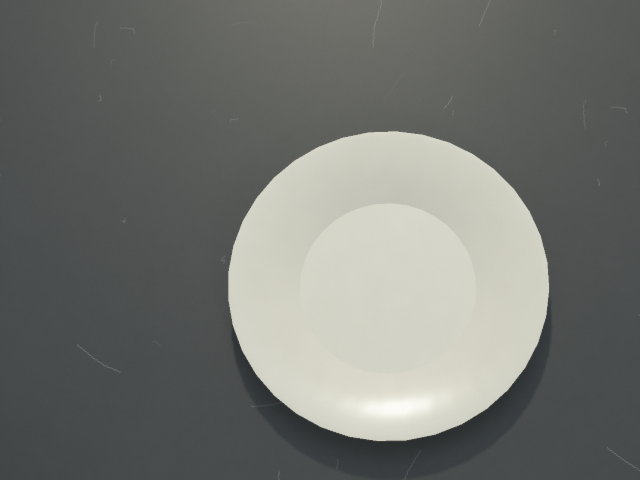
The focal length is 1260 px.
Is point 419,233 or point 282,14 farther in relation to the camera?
point 282,14

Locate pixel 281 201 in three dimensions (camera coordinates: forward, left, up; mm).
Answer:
(605, 19, 19)

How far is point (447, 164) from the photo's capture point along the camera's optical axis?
60.4 centimetres

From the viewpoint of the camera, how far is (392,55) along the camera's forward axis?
2.094 feet

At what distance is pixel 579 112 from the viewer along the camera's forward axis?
0.622 m

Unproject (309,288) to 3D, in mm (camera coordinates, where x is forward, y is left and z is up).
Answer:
(601, 5, -23)

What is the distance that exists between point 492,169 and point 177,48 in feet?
0.575

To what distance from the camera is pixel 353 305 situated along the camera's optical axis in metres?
0.597

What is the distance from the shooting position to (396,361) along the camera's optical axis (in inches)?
23.13

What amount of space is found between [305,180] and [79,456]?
169 millimetres

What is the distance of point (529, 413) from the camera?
580mm

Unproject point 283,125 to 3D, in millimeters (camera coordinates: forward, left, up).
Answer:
(631, 18, 58)

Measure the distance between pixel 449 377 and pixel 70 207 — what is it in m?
0.206

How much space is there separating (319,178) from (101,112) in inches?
4.75

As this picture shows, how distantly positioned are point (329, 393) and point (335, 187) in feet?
0.331

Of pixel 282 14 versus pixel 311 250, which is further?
pixel 282 14

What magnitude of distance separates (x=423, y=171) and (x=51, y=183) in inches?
7.33

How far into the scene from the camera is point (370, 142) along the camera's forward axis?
1.998 ft

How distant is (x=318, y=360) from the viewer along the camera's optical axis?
1.924ft

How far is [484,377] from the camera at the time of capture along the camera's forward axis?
57.3 centimetres

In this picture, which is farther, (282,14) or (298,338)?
(282,14)
